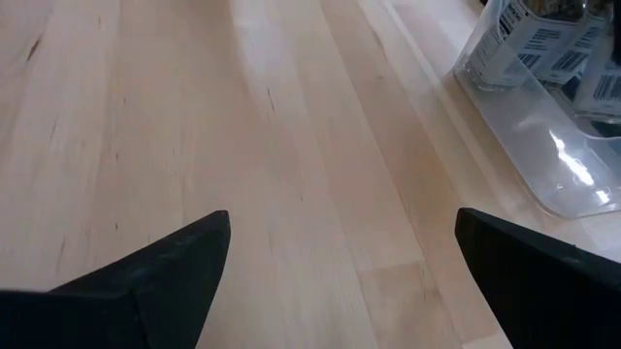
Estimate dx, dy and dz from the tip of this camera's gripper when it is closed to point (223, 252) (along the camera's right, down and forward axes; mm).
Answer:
(-38, 6, -8)

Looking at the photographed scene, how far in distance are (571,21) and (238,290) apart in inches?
12.02

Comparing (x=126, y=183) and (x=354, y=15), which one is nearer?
(x=126, y=183)

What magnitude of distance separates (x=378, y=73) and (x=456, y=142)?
94mm

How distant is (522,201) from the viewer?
0.239 m

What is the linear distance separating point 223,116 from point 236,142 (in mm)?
25

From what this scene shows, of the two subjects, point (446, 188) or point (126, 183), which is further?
point (446, 188)

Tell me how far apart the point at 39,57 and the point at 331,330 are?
26.8 cm

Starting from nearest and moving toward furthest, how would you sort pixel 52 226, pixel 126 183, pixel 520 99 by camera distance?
pixel 52 226, pixel 126 183, pixel 520 99

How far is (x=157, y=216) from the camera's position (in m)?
0.178

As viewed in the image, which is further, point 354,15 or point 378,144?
point 354,15

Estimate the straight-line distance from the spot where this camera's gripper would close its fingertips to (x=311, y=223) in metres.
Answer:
0.087

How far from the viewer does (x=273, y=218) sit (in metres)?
0.191

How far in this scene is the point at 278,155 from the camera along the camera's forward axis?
0.713ft

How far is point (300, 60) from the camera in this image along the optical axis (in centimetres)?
27.8

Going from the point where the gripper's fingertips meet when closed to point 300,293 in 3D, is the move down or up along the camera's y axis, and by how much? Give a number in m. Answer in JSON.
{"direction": "down", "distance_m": 0.045}

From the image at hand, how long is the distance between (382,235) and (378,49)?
0.197 meters

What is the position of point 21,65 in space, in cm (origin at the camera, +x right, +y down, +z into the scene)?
(-19.8, -7.6, 21.6)

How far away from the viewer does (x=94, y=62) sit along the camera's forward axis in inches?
9.06

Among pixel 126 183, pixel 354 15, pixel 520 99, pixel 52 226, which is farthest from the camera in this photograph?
pixel 354 15

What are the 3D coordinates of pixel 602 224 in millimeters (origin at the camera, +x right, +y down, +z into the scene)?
(226, 37, 242)

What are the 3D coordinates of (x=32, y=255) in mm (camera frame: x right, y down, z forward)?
(-137, 39, 155)

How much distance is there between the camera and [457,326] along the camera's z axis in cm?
17.8

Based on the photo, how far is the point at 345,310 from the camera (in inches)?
6.72

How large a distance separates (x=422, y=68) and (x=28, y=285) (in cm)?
33.0

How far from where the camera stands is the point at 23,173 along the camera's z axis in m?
0.176

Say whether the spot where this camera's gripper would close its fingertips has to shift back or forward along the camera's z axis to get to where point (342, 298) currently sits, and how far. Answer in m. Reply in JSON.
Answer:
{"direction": "forward", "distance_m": 0.065}
